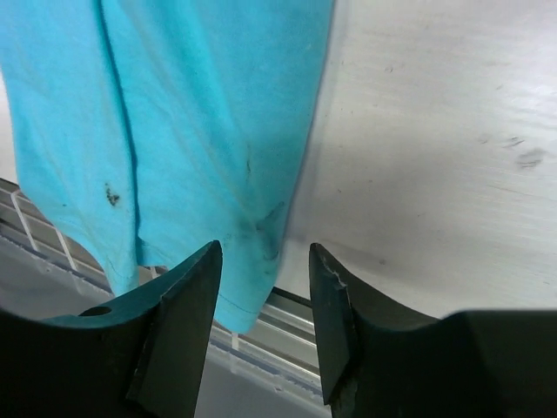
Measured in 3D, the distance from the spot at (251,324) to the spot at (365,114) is 13 centimeters.
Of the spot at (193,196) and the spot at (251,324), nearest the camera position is the spot at (193,196).
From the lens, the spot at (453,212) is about 13 centimeters away.
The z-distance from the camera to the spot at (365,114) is 12 centimeters.
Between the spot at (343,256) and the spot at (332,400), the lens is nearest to the spot at (332,400).
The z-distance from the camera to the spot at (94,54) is 15 centimeters.
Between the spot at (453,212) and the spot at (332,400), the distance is 8 centimeters.
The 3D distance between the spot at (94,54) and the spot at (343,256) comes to 15 centimeters.
